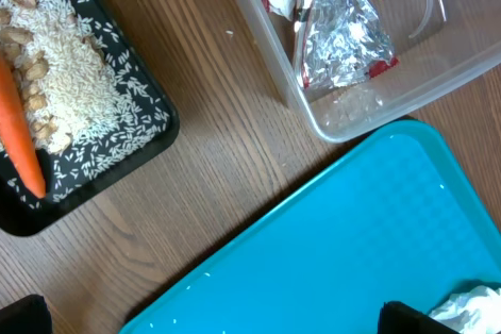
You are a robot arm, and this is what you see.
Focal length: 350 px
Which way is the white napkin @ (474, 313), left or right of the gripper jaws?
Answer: Right
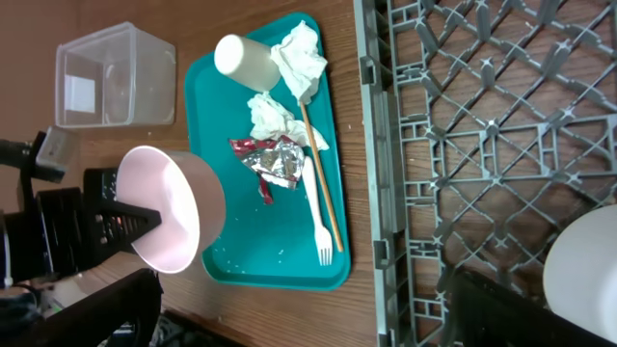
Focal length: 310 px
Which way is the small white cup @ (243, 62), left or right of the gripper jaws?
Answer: Left
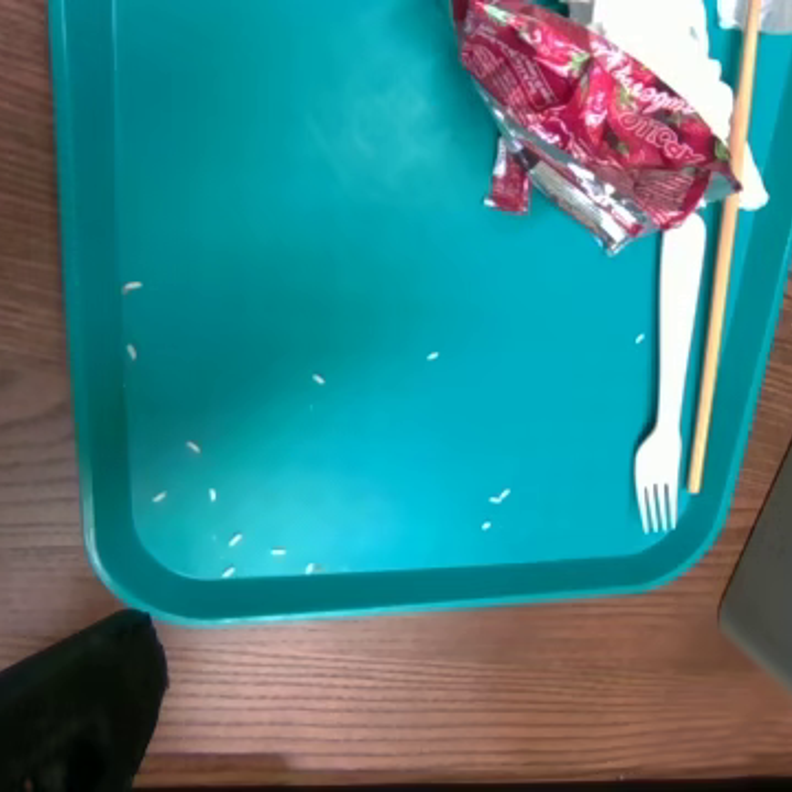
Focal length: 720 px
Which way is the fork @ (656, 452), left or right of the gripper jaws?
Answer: Right
